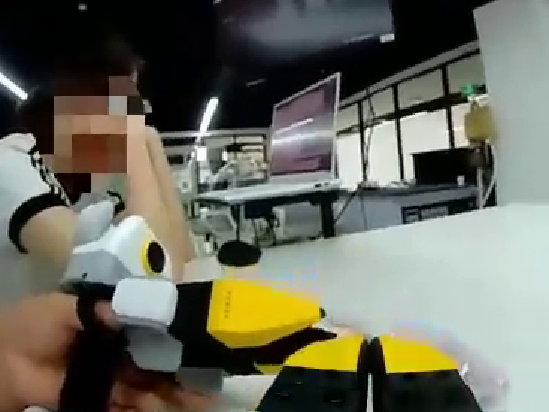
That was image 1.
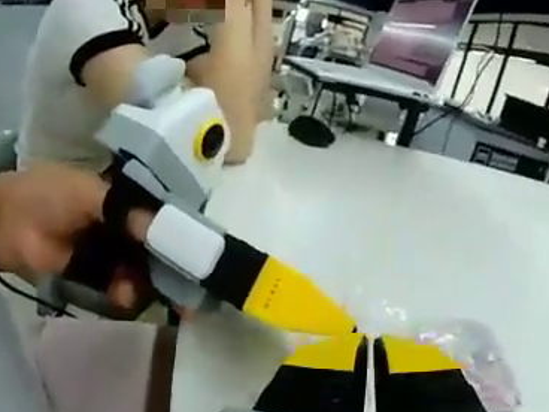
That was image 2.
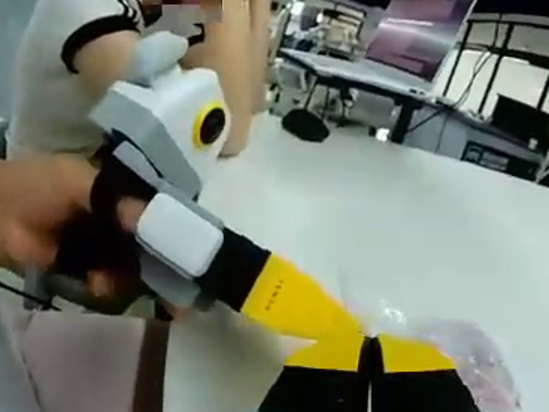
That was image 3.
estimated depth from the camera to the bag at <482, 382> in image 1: 14 cm.
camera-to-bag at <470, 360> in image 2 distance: 16 cm.
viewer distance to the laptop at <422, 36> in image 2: 57 cm.
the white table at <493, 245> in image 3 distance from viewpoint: 32 cm.
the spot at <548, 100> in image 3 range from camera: 250 cm.
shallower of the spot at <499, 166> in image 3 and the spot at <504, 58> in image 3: The spot at <499, 166> in image 3.
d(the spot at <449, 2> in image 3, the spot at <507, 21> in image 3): 440 cm.
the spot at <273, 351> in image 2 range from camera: 17 cm.
